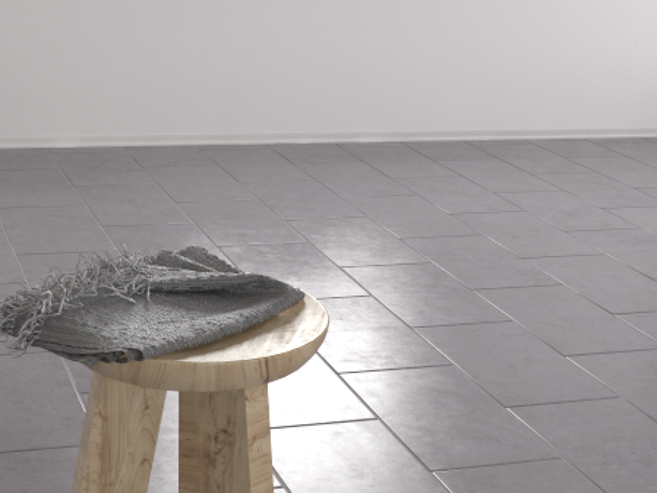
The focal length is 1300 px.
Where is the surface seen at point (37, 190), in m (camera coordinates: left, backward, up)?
(1.00, -4.43, 0.19)

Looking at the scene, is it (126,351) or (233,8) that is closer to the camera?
(126,351)

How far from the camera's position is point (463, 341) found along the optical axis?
131 inches

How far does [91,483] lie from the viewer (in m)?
2.02

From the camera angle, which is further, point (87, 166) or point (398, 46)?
point (398, 46)

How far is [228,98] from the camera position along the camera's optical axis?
527cm

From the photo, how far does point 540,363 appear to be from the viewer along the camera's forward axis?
3228 millimetres

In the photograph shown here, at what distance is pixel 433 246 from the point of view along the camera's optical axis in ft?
13.5

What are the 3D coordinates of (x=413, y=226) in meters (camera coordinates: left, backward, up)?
(-0.28, -4.33, 0.07)

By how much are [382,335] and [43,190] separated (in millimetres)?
1626

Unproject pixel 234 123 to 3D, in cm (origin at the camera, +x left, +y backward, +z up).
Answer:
(39, -532, 51)

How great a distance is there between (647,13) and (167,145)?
228cm

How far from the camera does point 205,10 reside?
16.8 feet

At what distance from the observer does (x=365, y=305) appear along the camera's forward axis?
11.6 feet

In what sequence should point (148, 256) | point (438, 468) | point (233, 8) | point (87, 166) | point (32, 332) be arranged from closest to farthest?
point (32, 332), point (148, 256), point (438, 468), point (87, 166), point (233, 8)

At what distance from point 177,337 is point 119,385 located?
0.18 meters

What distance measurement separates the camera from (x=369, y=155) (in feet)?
17.4

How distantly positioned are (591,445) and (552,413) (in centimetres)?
16

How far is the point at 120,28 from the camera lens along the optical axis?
5027mm

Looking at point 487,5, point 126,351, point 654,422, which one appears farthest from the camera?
point 487,5

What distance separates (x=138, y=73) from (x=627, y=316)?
2339 mm

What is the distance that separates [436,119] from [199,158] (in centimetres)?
116

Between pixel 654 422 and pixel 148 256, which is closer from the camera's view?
pixel 148 256
